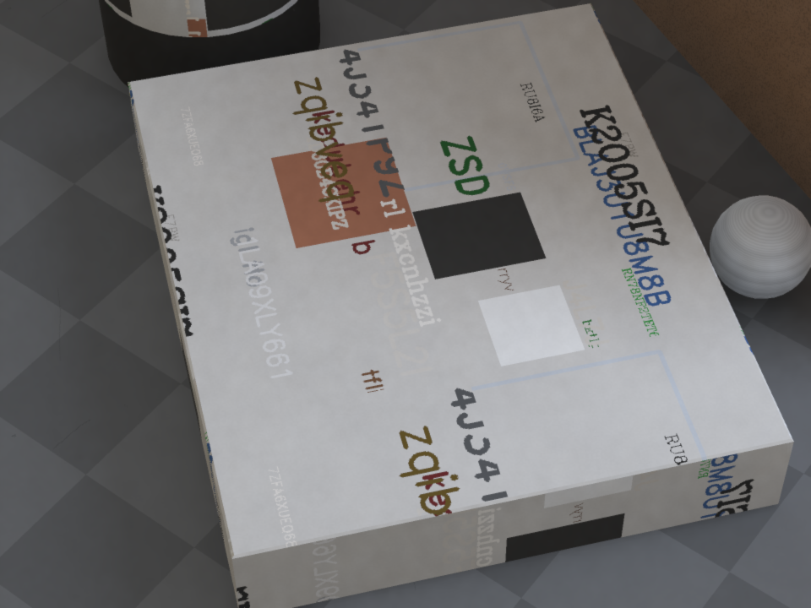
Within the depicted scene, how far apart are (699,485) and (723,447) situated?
0.017 metres

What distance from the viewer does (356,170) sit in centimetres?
69.2

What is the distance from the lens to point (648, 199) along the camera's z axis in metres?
0.682

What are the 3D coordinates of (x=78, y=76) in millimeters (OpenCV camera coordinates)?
(-132, -92, 779)

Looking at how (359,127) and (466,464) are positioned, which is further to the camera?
(359,127)

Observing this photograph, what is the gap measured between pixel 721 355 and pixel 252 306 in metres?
0.158

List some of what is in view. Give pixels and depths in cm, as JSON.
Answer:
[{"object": "ball", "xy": [761, 247], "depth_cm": 67.3}]

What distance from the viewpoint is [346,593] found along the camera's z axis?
0.618m

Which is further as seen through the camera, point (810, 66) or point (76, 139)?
point (76, 139)

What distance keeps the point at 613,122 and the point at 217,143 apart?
0.477 feet

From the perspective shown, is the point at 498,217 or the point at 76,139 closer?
the point at 498,217

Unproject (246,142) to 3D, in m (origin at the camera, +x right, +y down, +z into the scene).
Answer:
(-0.058, -0.059, 0.702)

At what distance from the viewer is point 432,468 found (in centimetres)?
60.8

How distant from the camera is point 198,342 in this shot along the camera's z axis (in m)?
0.641

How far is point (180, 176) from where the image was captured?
691mm

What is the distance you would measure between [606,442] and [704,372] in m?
0.044

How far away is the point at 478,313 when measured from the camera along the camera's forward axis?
64.9 centimetres

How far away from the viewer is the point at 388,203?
26.84 inches
